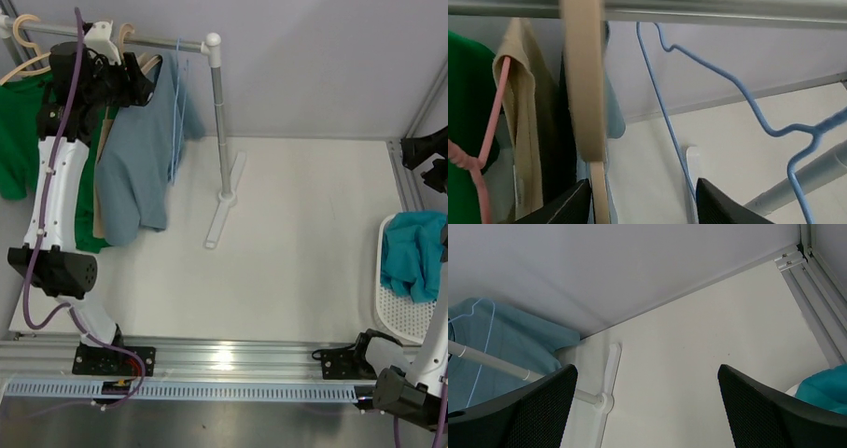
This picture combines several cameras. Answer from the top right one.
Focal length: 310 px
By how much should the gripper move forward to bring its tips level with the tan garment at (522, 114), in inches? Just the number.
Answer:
3.5
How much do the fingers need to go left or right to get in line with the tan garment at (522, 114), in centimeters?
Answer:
left by 9.3
